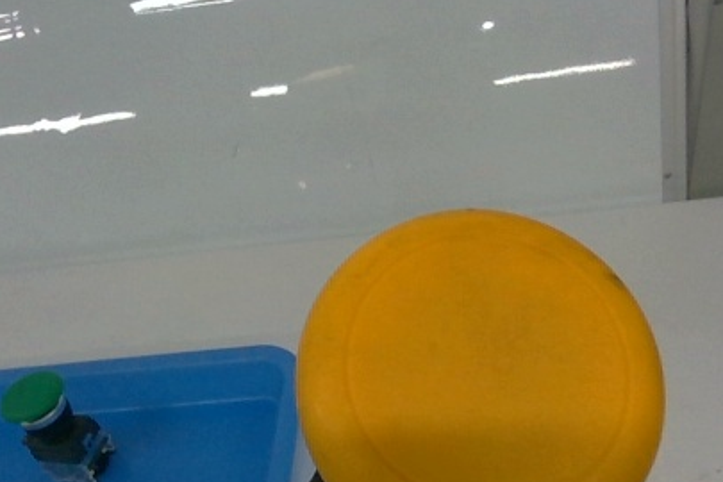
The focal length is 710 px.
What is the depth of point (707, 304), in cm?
49.7
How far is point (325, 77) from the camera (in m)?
0.596
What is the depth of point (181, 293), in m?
0.600
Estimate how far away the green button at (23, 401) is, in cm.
40.6
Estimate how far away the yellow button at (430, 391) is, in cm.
7.1
